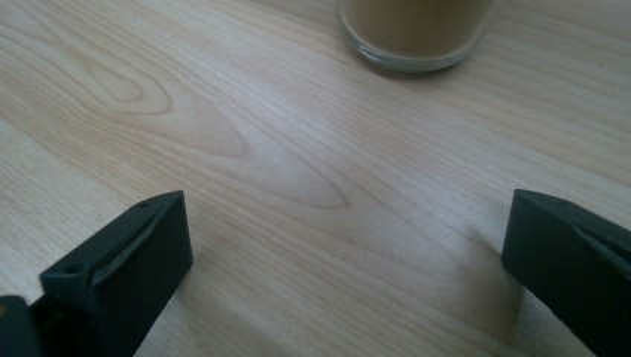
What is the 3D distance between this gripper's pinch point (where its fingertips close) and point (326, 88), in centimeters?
4.1

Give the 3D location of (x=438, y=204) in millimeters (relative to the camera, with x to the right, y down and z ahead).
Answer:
(36, 7, 94)

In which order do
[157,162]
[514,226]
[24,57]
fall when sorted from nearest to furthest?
[514,226]
[157,162]
[24,57]

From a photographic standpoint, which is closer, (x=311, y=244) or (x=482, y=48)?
(x=311, y=244)

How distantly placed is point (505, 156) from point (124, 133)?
123 mm

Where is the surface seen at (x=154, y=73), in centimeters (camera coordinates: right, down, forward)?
(-5.8, -3.9, 11.7)

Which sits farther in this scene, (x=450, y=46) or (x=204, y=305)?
(x=450, y=46)

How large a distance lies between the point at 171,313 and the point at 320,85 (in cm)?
8.4

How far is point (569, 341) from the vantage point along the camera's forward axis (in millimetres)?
78

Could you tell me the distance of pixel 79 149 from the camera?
0.10 metres

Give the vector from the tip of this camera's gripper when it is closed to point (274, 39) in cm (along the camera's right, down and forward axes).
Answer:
(-2.4, -6.3, 1.3)

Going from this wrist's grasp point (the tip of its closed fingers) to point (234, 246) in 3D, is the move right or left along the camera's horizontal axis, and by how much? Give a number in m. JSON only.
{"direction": "left", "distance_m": 0.031}

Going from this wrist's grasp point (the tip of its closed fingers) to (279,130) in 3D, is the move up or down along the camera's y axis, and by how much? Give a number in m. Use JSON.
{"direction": "up", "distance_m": 0.024}

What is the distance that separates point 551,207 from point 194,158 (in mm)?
95

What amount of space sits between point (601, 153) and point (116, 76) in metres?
0.17

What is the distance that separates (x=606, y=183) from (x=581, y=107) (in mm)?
29

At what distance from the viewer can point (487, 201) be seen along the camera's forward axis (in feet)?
0.31

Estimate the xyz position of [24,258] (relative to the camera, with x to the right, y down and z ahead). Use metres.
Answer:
(-0.079, 0.022, 0.088)

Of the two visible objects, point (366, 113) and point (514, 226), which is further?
point (366, 113)

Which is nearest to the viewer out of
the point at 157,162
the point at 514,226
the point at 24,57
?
the point at 514,226

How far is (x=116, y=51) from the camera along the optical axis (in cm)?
12.3

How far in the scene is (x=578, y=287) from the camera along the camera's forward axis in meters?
0.06

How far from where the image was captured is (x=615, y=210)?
0.09 meters

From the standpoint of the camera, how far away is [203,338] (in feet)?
0.26

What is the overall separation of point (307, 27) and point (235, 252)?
0.301ft

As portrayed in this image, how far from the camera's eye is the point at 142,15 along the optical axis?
0.432 ft

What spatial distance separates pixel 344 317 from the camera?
0.08m
